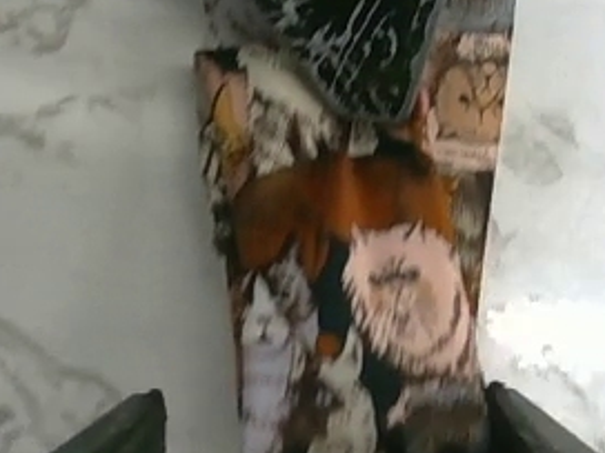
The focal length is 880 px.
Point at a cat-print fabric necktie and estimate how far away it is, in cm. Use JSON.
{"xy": [350, 223], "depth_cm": 13.5}
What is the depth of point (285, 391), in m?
0.137
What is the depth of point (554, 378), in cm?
16.2
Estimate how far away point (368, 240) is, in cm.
13.5
